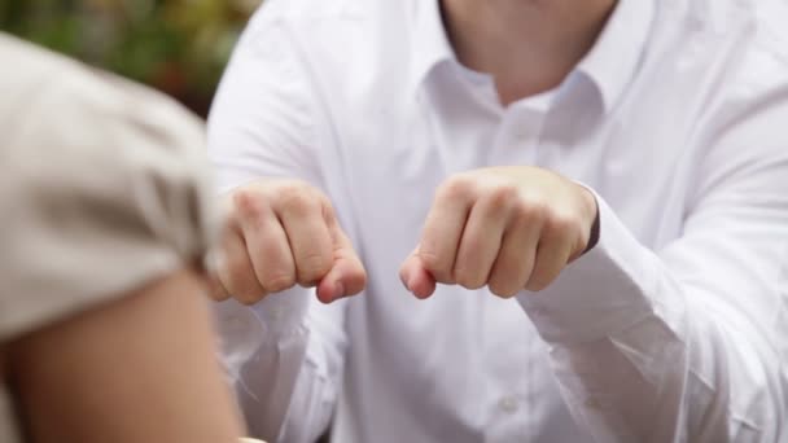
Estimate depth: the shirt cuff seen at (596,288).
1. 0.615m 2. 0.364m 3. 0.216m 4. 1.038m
4
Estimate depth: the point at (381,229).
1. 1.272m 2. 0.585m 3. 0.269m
1
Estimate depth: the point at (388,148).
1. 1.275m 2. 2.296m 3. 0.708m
1
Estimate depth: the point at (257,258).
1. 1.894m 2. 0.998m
2
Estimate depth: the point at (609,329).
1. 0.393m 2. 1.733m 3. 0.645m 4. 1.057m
4
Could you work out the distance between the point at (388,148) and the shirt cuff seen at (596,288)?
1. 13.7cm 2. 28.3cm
2
